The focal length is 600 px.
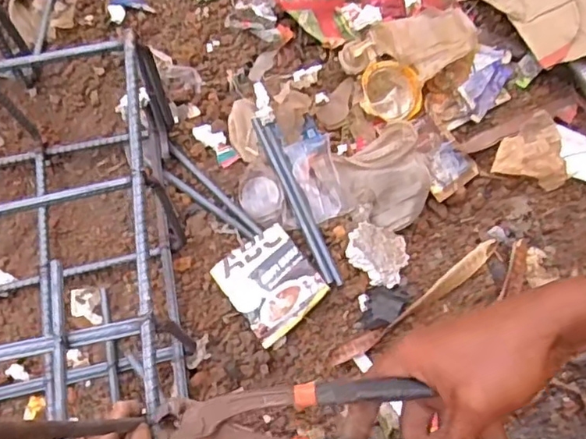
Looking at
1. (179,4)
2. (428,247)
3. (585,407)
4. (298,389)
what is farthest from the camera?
(179,4)

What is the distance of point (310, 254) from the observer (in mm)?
591

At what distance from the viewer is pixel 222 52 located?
0.68 meters

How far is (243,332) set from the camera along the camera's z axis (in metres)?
0.56

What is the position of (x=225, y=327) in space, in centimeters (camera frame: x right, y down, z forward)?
(-6.5, 10.5, 57.0)

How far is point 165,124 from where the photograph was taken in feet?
2.02

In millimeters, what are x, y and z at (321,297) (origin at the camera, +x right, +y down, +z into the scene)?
(27, 74, 565)

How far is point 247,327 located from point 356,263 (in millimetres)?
121

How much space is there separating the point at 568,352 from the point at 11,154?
568 millimetres

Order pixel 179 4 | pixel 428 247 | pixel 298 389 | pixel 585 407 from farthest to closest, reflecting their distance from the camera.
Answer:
pixel 179 4 → pixel 428 247 → pixel 585 407 → pixel 298 389

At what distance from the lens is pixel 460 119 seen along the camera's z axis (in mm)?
638

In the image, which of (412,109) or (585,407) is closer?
(585,407)

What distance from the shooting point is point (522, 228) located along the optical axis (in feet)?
1.96

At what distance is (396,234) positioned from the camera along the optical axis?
0.59 metres

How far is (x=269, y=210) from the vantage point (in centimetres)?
60.5

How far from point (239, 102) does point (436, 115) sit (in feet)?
0.69

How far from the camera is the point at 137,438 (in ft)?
1.17

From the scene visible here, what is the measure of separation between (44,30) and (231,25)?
207 millimetres

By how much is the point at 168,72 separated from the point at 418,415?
1.498 ft

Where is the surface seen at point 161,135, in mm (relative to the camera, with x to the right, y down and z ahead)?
(-135, -86, 617)

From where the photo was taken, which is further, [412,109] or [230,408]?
[412,109]

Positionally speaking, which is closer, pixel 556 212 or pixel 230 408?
pixel 230 408

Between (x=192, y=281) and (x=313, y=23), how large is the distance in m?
0.32
